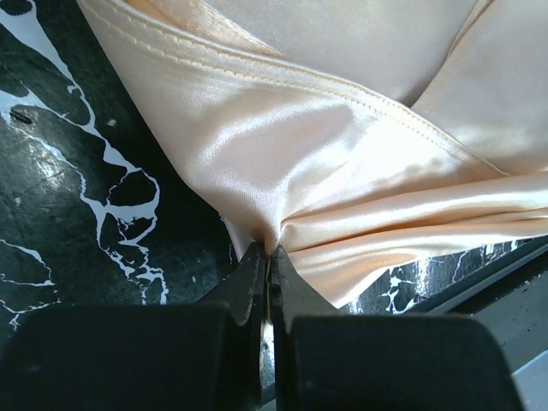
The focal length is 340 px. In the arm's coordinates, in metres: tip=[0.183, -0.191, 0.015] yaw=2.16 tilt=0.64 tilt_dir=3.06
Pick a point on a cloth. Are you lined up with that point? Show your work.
Cloth: pixel (409, 158)
Spot straight below the gripper: (266, 246)
Gap right in the image: about 0.067 m
Gap up in the image: about 0.038 m
Image right, in the arm's axes = (cos(yaw), sin(yaw)) = (cos(2.16), sin(2.16)) = (-0.556, 0.831)
Image up, in the arm's axes = (-sin(yaw), cos(yaw)) = (-0.831, -0.556)
Move = gap right * image right + gap up * image up = 0.067 * (-0.556, 0.831) + 0.038 * (-0.831, -0.556) = (-0.069, 0.035) m
Target = tip + move = (0.183, -0.191) + (-0.069, 0.035) = (0.114, -0.156) m
Distance to move = sqrt((-0.069)^2 + 0.035^2) = 0.077 m
Lined up (within 0.02 m)? 0.077 >= 0.02, so no
